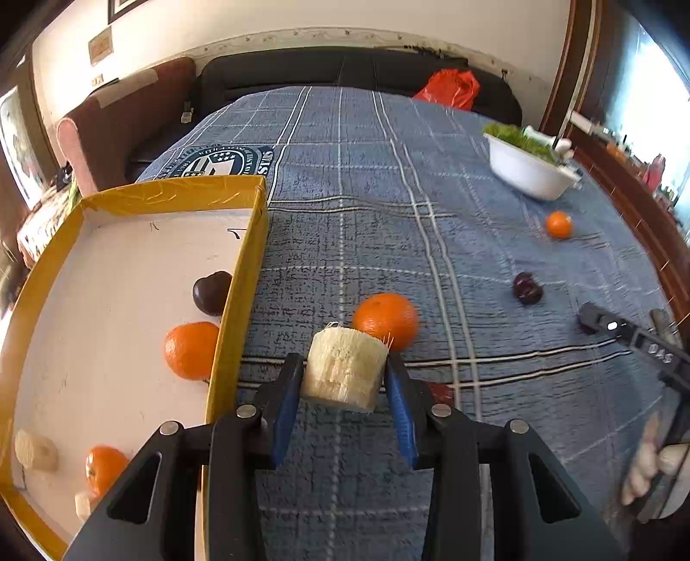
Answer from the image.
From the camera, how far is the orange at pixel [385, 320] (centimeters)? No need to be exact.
13 cm
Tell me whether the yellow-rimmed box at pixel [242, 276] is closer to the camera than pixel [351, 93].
yes
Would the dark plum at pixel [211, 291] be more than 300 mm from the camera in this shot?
no
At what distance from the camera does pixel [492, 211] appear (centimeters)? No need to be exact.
25 cm
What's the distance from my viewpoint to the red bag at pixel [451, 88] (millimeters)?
732 mm
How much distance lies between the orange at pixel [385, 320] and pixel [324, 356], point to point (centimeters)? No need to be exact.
4 cm
